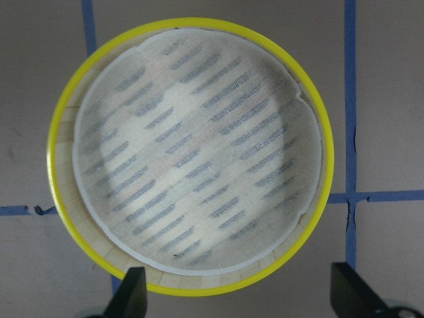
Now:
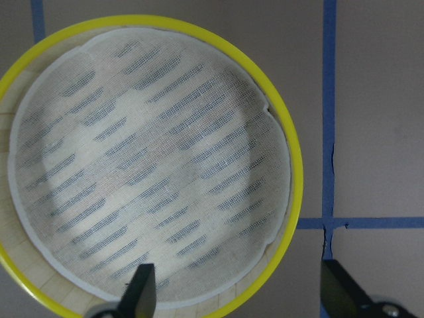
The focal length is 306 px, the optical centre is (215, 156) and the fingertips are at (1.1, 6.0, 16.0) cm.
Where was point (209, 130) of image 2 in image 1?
[247, 117]
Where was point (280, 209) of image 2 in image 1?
[311, 184]
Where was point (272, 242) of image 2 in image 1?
[306, 212]
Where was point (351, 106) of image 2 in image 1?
[370, 92]
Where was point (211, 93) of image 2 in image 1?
[248, 83]
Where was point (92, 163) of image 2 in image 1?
[144, 149]
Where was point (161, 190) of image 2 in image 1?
[205, 171]
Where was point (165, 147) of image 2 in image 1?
[208, 132]
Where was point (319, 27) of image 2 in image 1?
[341, 22]
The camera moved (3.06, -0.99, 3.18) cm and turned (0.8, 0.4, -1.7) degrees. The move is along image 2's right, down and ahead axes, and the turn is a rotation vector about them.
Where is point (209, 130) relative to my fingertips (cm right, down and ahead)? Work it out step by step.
Same point in image 1: (247, 117)
Lens distortion: small
Corrected for the turn = (247, 117) rotated by (-0.8, -0.4, 1.7) degrees = (246, 122)
Parallax in x = 246 - 209 = 37 px
Pixels from centre = 246 - 215 = 31 px
Depth = (focal length * move right - pixels from centre * move ahead) / parallax = (306 * 3.06 - 31 * 3.18) / 37 = (936.36 - 98.58) / 37 = 837.78 / 37 = 22.6 cm
Right of the camera = (x - centre x) * depth / focal length = (209 - 215) * 22.6 / 306 = -0.4 cm
Down from the camera = (y - centre y) * depth / focal length = (130 - 156) * 22.6 / 306 = -1.9 cm
Offset = (right, down, depth) - fingertips = (-0.4, -1.9, 22.6) - (1.1, 6.0, 16.0) = (-1.5, -7.9, 6.6) cm
Between the fingers? no
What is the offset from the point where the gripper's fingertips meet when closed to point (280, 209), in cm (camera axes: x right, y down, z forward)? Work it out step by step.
Same point in image 1: (311, 184)
Lens distortion: small
Corrected for the turn = (311, 184) rotated by (-0.8, -0.4, 1.7) degrees = (308, 191)
Parallax in x = 308 - 280 = 28 px
Pixels from centre = 308 - 215 = 93 px
Depth = (focal length * move right - pixels from centre * move ahead) / parallax = (306 * 3.06 - 93 * 3.18) / 28 = (936.36 - 295.74) / 28 = 640.62 / 28 = 22.9 cm
Right of the camera = (x - centre x) * depth / focal length = (280 - 215) * 22.9 / 306 = 4.9 cm
Down from the camera = (y - centre y) * depth / focal length = (209 - 156) * 22.9 / 306 = 4.0 cm
Offset = (right, down, depth) - fingertips = (4.9, 4.0, 22.9) - (1.1, 6.0, 16.0) = (3.8, -2.0, 6.9) cm
Between the fingers? no
